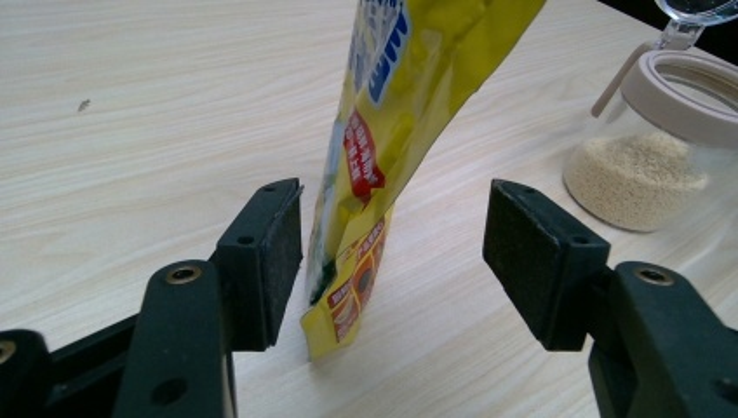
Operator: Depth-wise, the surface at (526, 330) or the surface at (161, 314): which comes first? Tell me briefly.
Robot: It's the surface at (161, 314).
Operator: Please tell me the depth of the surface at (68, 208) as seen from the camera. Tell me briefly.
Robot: I'd estimate 0.220 m.
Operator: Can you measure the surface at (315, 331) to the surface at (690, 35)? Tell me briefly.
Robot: About 0.288 m.
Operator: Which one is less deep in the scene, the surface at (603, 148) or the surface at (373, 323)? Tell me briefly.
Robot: Should be the surface at (373, 323).
